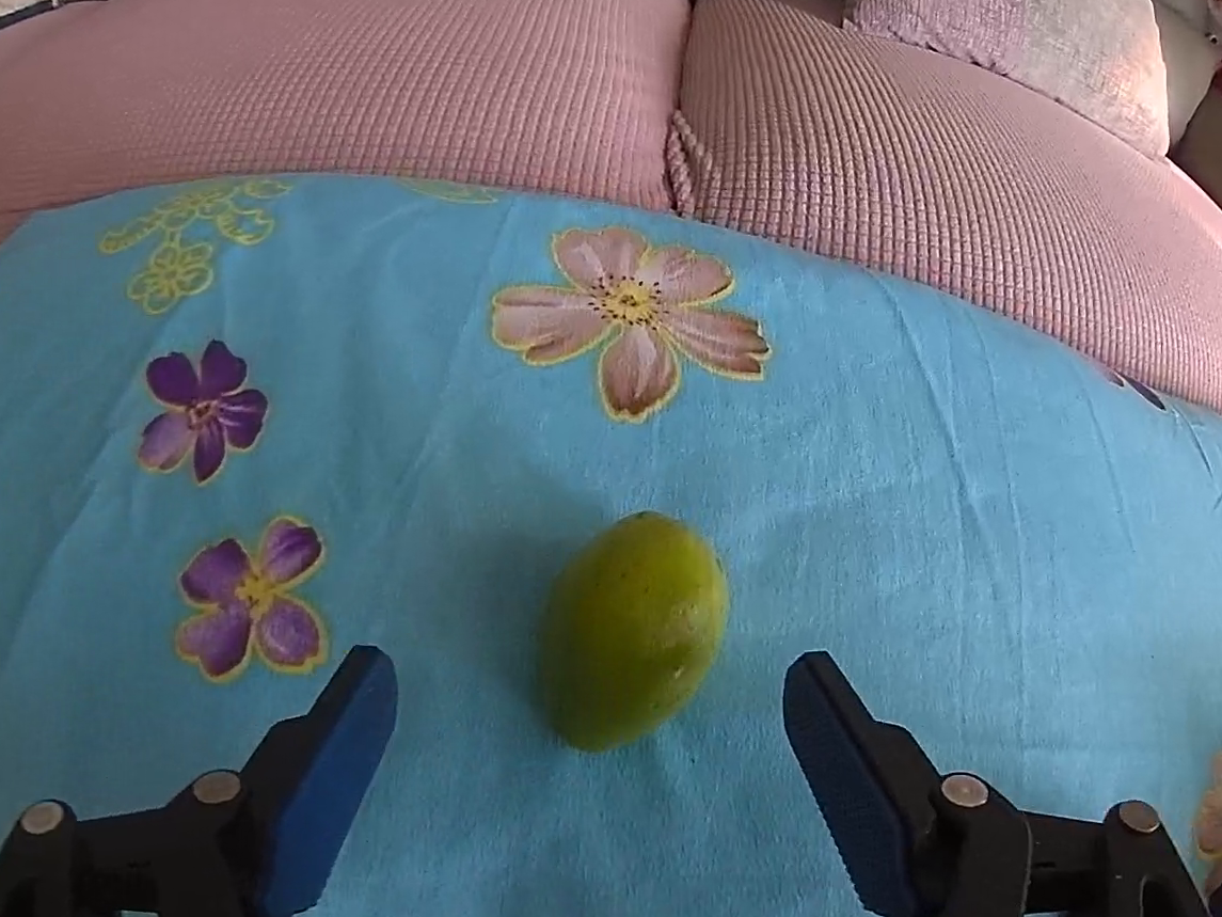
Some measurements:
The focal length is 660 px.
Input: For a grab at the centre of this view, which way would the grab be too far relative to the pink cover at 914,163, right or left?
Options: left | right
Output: left
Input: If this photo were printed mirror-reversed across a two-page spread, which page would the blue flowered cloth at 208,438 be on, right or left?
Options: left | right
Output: right
